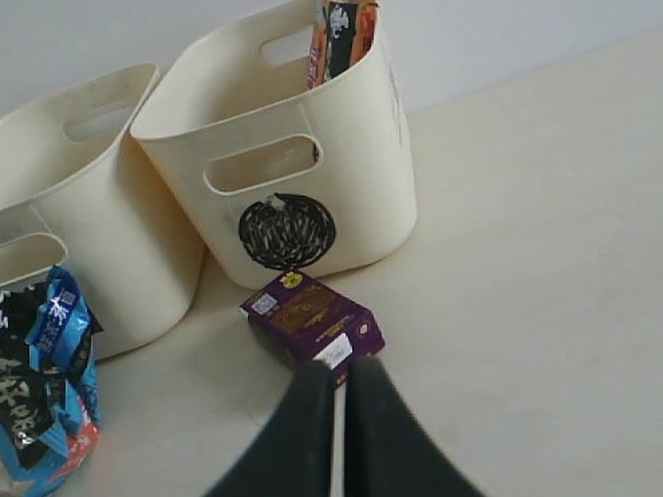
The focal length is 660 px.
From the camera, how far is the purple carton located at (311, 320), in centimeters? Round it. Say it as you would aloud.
forty-one centimetres
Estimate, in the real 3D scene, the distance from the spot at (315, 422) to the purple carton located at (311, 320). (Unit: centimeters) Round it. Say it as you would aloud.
thirty-two centimetres
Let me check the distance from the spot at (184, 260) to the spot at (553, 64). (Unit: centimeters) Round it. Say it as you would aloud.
forty centimetres
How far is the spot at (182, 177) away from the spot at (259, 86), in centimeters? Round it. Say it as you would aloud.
twenty-two centimetres
